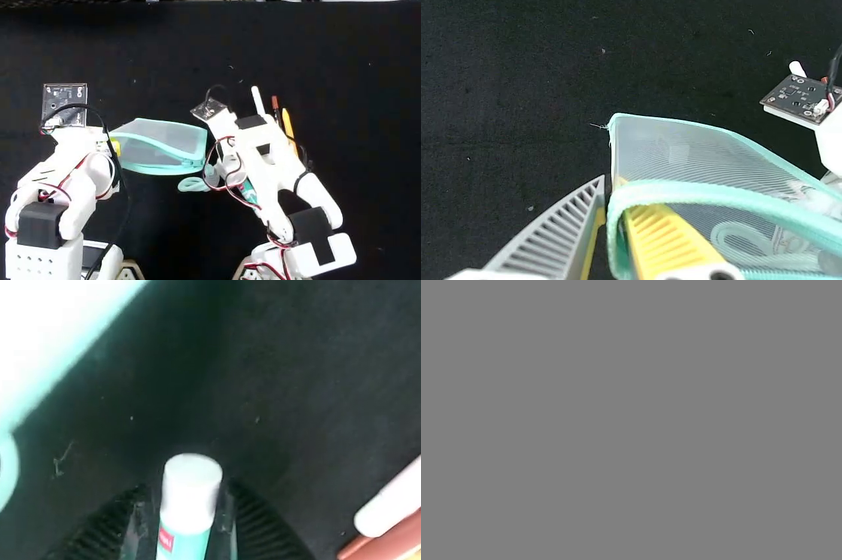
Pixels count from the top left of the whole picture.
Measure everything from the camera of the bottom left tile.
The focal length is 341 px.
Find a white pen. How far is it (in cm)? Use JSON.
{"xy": [394, 497], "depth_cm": 13.1}
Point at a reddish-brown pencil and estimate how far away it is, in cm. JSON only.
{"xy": [383, 543], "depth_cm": 14.1}
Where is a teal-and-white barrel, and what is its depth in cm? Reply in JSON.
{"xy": [184, 528], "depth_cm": 11.9}
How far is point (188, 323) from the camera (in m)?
0.107
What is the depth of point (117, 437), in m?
0.129
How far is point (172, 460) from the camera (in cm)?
11.5
